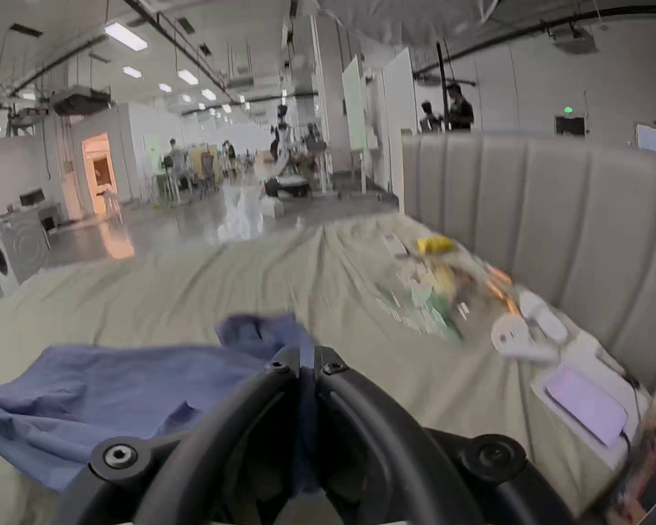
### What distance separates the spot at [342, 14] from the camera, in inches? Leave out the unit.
31.0

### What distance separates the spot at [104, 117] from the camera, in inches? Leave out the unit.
176.8

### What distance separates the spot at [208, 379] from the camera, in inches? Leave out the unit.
13.0

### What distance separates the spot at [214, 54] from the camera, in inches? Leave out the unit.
217.1

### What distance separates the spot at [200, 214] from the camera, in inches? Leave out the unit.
151.8

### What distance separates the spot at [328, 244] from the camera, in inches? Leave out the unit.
34.2

